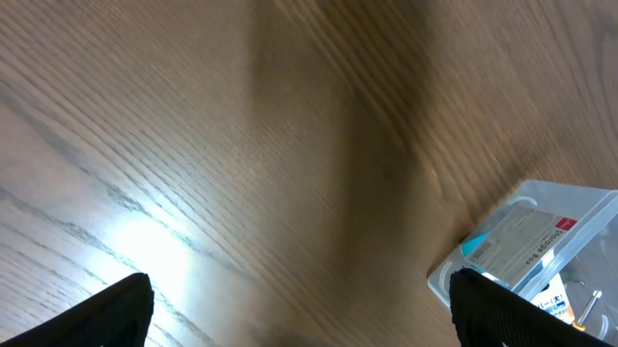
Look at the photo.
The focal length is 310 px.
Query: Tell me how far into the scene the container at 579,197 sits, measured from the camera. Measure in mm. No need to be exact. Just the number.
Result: 273
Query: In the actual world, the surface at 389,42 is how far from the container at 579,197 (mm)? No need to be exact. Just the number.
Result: 216
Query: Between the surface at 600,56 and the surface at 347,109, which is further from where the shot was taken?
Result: surface at 600,56
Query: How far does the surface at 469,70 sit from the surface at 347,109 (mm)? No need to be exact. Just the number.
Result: 131
